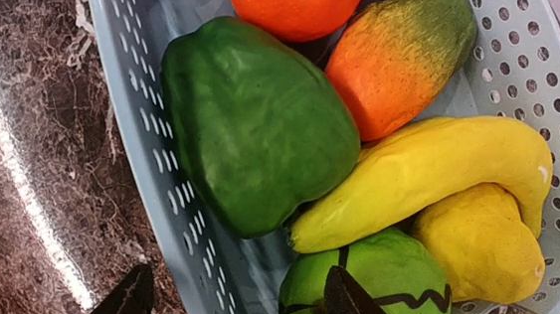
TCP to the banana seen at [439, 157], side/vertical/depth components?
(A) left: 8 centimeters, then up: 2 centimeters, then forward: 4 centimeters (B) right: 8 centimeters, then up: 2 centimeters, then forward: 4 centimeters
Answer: B
